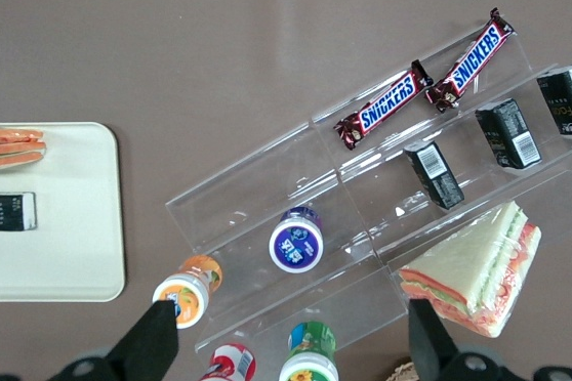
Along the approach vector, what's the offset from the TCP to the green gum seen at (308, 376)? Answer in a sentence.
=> The approach depth from the fingertips to the green gum seen at (308, 376) is about 17.8cm.
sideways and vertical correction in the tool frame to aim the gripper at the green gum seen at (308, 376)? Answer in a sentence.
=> Aligning the claw with the green gum seen at (308, 376) in the gripper's frame takes 0.3cm left and 15.8cm down.
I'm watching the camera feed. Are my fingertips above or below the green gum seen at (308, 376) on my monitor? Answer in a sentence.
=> In the shot, the fingertips are above the green gum seen at (308, 376).
